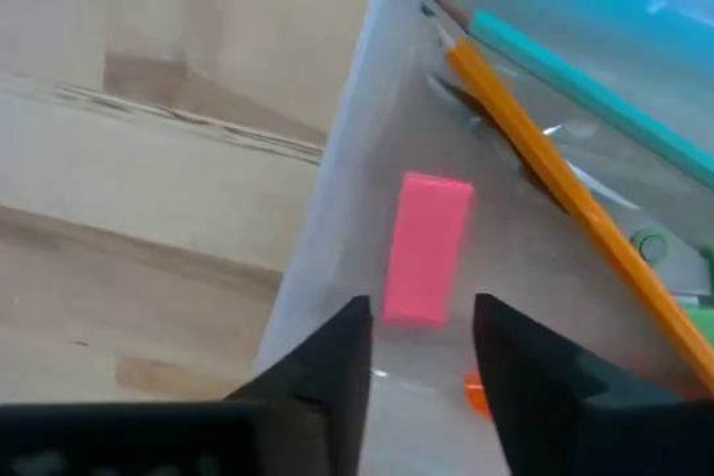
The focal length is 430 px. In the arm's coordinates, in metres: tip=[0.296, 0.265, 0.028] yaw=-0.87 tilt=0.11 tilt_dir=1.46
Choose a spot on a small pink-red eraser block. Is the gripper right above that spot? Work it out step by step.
Small pink-red eraser block: at (434, 209)
Where the gripper would land: (428, 283)
Offset right in the image ≈ 0.002 m
Offset up in the image ≈ 0.022 m
Image right, in the arm's axes = (cos(yaw), sin(yaw)) = (cos(-0.87), sin(-0.87)) = (0.645, -0.764)
Image up, in the arm's axes = (-sin(yaw), cos(yaw)) = (0.764, 0.645)
Move = offset right × image right + offset up × image up = 0.002 × (0.645, -0.764) + 0.022 × (0.764, 0.645) = (0.018, 0.013) m
Goal = tip + move = (0.296, 0.265) + (0.018, 0.013) = (0.314, 0.278) m
Length of the move = √(0.018² + 0.013²) = 0.022 m
Lined up (within 0.02 m)? 0.022 ≥ 0.02, so no
